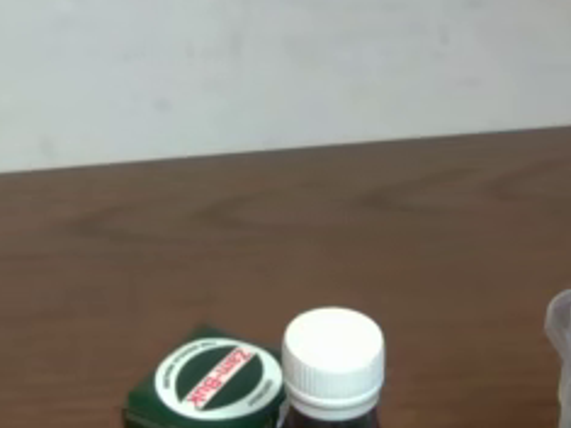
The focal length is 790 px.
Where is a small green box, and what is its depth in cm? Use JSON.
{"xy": [202, 407], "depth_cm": 33.5}
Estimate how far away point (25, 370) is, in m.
0.400
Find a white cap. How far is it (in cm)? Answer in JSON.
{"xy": [331, 348], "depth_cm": 22.5}
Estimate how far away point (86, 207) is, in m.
0.555
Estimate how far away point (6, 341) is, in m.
0.421
